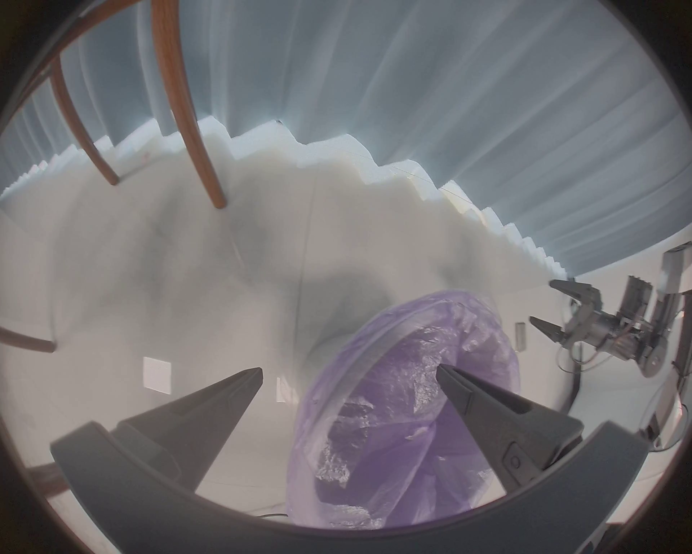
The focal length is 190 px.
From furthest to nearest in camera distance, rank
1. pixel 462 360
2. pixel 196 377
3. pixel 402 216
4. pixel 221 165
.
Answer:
pixel 402 216
pixel 221 165
pixel 196 377
pixel 462 360

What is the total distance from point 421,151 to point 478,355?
0.564 meters

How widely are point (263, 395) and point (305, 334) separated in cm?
13.0

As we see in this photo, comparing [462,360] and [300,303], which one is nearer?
[462,360]

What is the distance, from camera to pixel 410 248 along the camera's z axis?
446 millimetres

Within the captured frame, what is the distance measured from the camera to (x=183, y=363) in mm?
229

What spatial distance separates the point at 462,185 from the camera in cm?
55.4

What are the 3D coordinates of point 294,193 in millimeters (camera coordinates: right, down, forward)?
(-114, -184, 380)

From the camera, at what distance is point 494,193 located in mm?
493

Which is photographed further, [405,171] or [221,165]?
[405,171]

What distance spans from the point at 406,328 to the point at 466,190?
685 mm

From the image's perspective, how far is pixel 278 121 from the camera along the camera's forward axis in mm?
418

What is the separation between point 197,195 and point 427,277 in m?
0.555

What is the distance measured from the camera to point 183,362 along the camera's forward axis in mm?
229

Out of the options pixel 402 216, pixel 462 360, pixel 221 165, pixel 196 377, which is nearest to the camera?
pixel 462 360

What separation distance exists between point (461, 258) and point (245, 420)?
2.151 ft

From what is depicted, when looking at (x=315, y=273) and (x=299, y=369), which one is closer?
(x=299, y=369)

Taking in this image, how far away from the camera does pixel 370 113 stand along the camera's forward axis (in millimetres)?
361

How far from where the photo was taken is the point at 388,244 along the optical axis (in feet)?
1.396

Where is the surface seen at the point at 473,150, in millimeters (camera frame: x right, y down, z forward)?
(328, -331, 365)

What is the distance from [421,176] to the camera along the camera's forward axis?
554 millimetres

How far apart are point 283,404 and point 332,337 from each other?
147 mm

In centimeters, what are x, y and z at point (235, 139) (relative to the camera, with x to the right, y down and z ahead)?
(-28.5, -35.4, 36.4)
